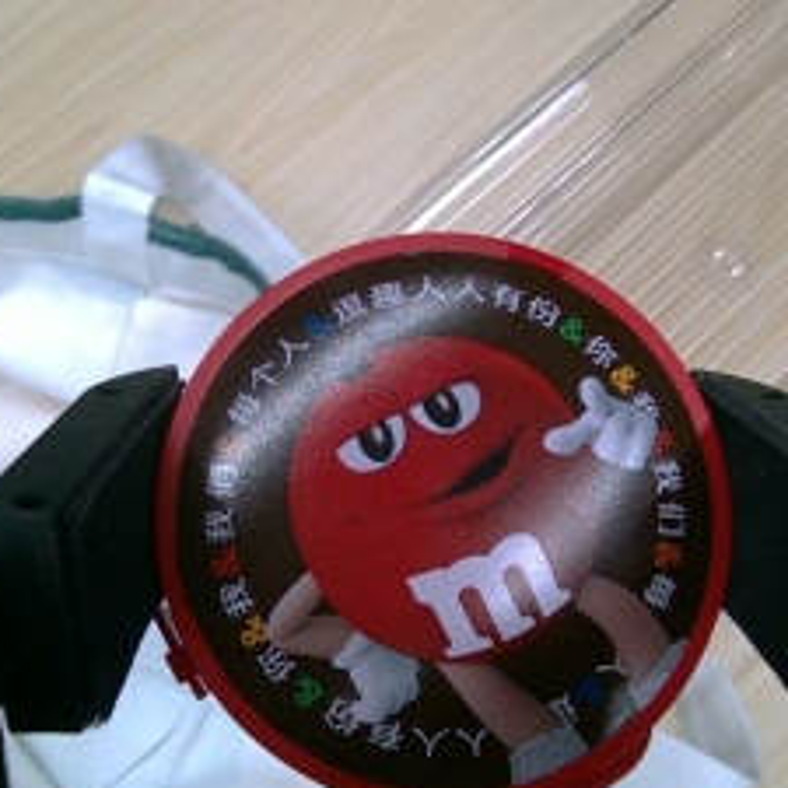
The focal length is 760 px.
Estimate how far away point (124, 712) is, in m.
0.289
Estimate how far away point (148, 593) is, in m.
0.086
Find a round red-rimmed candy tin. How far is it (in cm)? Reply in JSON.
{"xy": [446, 520], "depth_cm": 8.2}
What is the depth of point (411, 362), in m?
0.084
